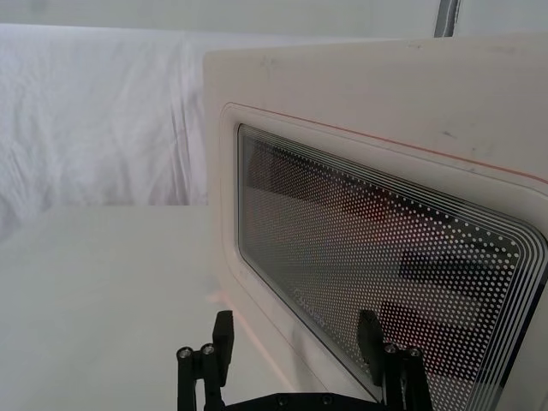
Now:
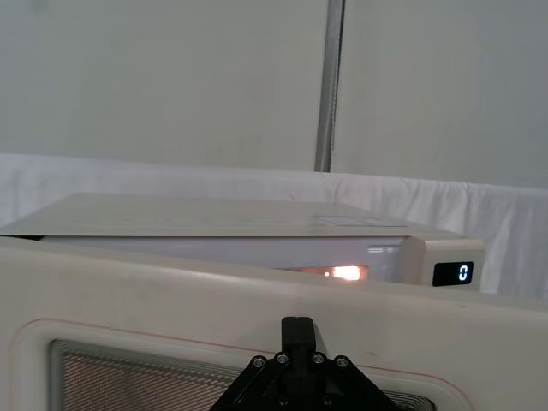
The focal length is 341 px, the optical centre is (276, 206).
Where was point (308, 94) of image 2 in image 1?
out of view
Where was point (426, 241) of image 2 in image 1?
out of view
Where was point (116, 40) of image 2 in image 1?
out of view
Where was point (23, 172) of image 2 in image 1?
[182, 45]
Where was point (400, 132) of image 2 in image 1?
out of view
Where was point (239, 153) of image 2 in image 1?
[354, 31]
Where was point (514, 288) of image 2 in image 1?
out of view
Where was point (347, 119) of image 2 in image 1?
out of view
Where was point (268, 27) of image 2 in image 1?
out of view
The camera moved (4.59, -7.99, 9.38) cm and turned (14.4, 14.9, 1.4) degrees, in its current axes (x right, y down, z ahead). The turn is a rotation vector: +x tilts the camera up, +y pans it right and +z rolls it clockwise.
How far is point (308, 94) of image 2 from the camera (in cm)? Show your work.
Same point in image 1: out of view, so can't triangulate
Depth ≈ 88.2 cm
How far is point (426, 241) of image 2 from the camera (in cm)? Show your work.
Same point in image 1: out of view, so can't triangulate
Depth ≈ 32.1 cm
